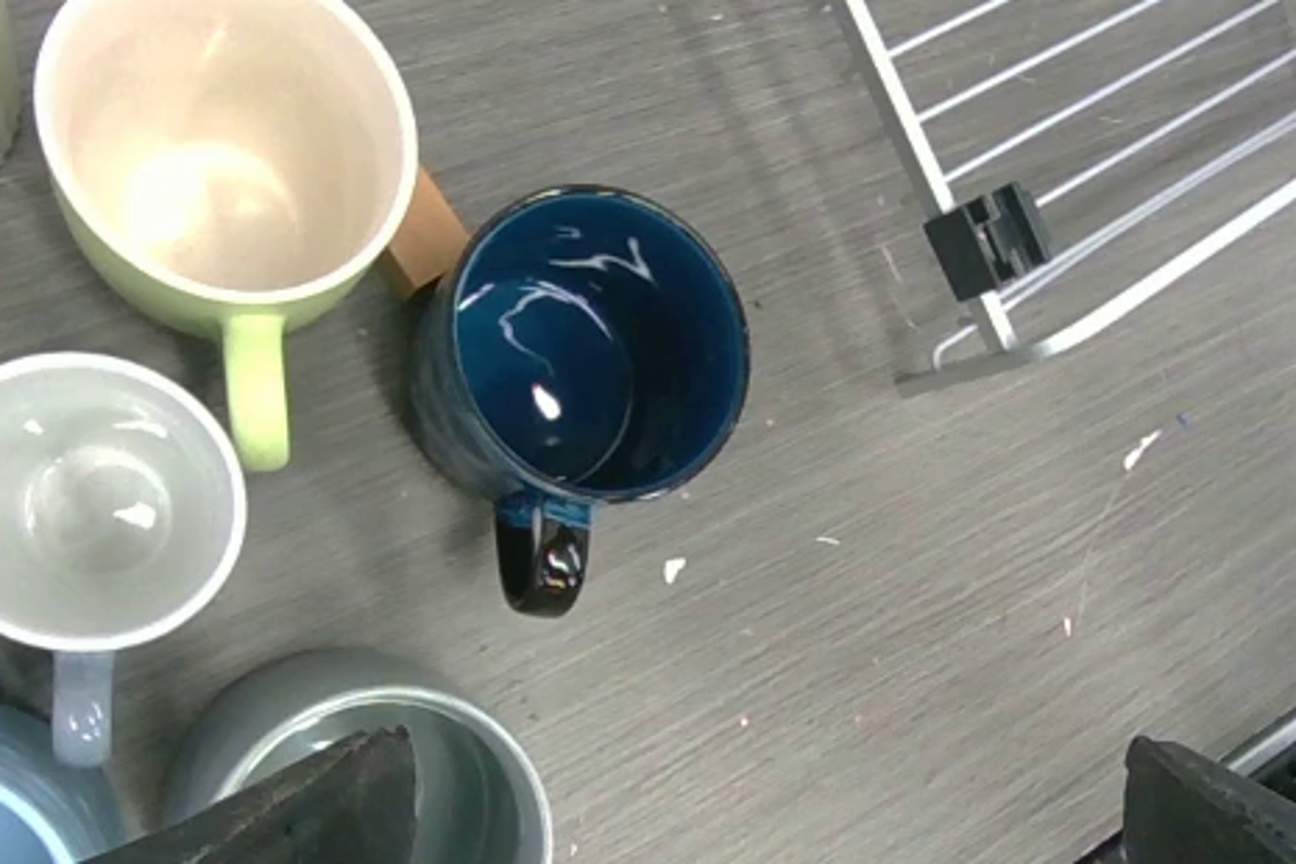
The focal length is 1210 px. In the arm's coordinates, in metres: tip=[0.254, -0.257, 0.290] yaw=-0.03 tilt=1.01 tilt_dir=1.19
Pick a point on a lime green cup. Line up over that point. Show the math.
Lime green cup: at (224, 115)
Spot straight below the gripper: (430, 705)
Gap right in the picture ≈ -0.051 m
Gap up in the picture ≈ 0.168 m
Picture right, in the arm's axes = (cos(yaw), sin(yaw)) = (cos(-0.03), sin(-0.03)) = (1.000, -0.030)
Picture up, in the arm's axes = (-sin(yaw), cos(yaw)) = (0.030, 1.000)
Move = gap right × picture right + gap up × picture up = -0.051 × (1.000, -0.030) + 0.168 × (0.030, 1.000) = (-0.046, 0.170) m
Target = tip + move = (0.254, -0.257) + (-0.046, 0.170) = (0.208, -0.087) m
Length of the move = √((-0.046)² + 0.170²) = 0.176 m
Lined up already (within 0.02 m)? 0.176 ≥ 0.02, so no
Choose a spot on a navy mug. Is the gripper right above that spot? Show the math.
Navy mug: at (583, 352)
Spot straight below the gripper: (430, 705)
Gap right in the picture ≈ 0.065 m
Gap up in the picture ≈ 0.117 m
Picture right, in the arm's axes = (cos(yaw), sin(yaw)) = (cos(-0.03), sin(-0.03)) = (1.000, -0.030)
Picture up, in the arm's axes = (-sin(yaw), cos(yaw)) = (0.030, 1.000)
Move = gap right × picture right + gap up × picture up = 0.065 × (1.000, -0.030) + 0.117 × (0.030, 1.000) = (0.069, 0.115) m
Target = tip + move = (0.254, -0.257) + (0.069, 0.115) = (0.323, -0.142) m
Length of the move = √(0.069² + 0.115²) = 0.134 m
Lined up (within 0.02 m)? 0.134 ≥ 0.02, so no
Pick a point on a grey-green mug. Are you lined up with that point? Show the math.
Grey-green mug: at (330, 692)
Spot straight below the gripper: (430, 705)
Gap right in the picture ≈ -0.024 m
Gap up in the picture ≈ 0.003 m
Picture right, in the arm's axes = (cos(yaw), sin(yaw)) = (cos(-0.03), sin(-0.03)) = (1.000, -0.030)
Picture up, in the arm's axes = (-sin(yaw), cos(yaw)) = (0.030, 1.000)
Move = gap right × picture right + gap up × picture up = -0.024 × (1.000, -0.030) + 0.003 × (0.030, 1.000) = (-0.024, 0.004) m
Target = tip + move = (0.254, -0.257) + (-0.024, 0.004) = (0.230, -0.253) m
Length of the move = √((-0.024)² + 0.004²) = 0.024 m
Lined up (within 0.02 m)? 0.024 ≥ 0.02, so no
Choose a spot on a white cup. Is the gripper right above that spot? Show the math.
White cup: at (76, 483)
Spot straight below the gripper: (430, 705)
Gap right in the picture ≈ -0.084 m
Gap up in the picture ≈ 0.059 m
Picture right, in the arm's axes = (cos(yaw), sin(yaw)) = (cos(-0.03), sin(-0.03)) = (1.000, -0.030)
Picture up, in the arm's axes = (-sin(yaw), cos(yaw)) = (0.030, 1.000)
Move = gap right × picture right + gap up × picture up = -0.084 × (1.000, -0.030) + 0.059 × (0.030, 1.000) = (-0.082, 0.062) m
Target = tip + move = (0.254, -0.257) + (-0.082, 0.062) = (0.172, -0.195) m
Length of the move = √((-0.082)² + 0.062²) = 0.103 m
Lined up (within 0.02 m)? 0.103 ≥ 0.02, so no
